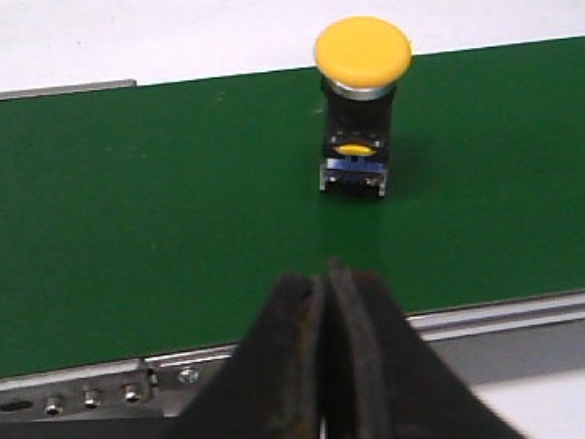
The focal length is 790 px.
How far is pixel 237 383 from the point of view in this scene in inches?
3.37

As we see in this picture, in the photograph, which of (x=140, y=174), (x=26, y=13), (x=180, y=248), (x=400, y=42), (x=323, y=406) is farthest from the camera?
(x=26, y=13)

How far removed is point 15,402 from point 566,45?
1.017 feet

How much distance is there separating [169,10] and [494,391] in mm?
330

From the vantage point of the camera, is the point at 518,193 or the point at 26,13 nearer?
the point at 518,193

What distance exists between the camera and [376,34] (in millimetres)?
291

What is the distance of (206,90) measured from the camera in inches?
15.39

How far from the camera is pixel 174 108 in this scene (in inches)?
15.11

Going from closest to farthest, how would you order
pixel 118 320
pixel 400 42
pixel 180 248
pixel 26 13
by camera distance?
pixel 400 42, pixel 118 320, pixel 180 248, pixel 26 13

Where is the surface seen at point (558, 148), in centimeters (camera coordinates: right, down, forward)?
(12.4, -3.3, 36.4)

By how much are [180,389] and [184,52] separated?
264 mm

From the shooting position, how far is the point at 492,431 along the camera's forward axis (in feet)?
0.25

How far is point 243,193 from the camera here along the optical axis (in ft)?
1.15

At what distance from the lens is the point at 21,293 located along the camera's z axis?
0.32 meters

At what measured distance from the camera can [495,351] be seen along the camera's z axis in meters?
0.34

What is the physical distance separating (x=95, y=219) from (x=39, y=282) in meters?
0.04

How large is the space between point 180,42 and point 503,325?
11.62 inches

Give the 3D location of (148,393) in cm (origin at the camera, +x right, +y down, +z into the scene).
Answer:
(-5.4, 6.5, 30.9)

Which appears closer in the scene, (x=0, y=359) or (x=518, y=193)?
(x=0, y=359)

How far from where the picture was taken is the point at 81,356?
1.004ft

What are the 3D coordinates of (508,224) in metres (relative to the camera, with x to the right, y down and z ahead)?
(0.093, 0.002, 0.339)

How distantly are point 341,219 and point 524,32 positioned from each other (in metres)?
0.26

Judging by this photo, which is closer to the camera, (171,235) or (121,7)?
(171,235)
